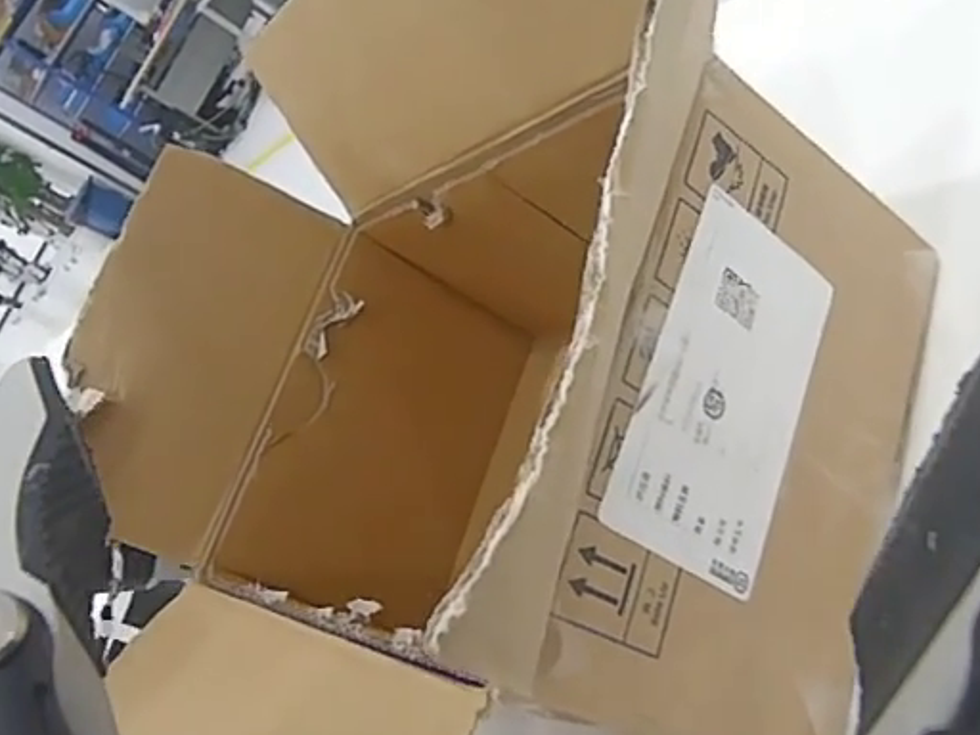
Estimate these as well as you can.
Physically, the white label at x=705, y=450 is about 12 cm in length.
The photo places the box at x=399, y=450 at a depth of 58 cm.
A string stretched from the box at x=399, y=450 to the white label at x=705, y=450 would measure 30 cm.
